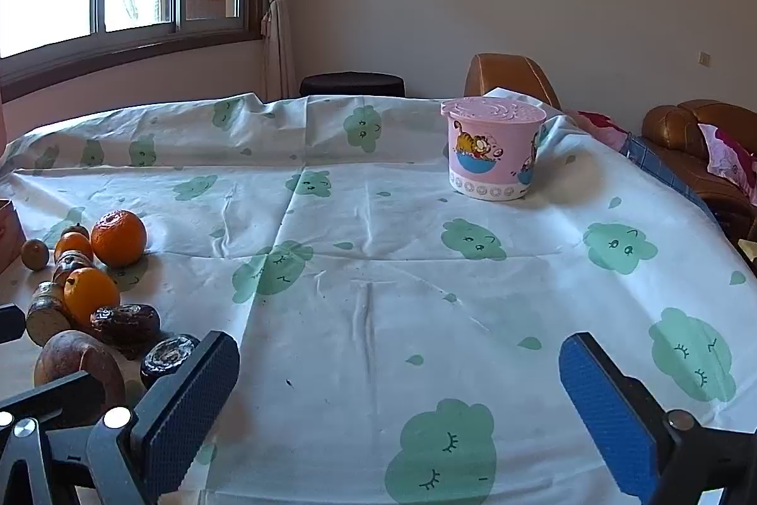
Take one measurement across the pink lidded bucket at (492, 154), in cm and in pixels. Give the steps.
Physical span ~ 8.4 cm
Edges: (448, 148), (536, 148)
Span in the image = 536 - 448 = 88 px
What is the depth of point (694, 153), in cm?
171.7
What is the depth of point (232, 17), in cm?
191.1
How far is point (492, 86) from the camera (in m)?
1.244
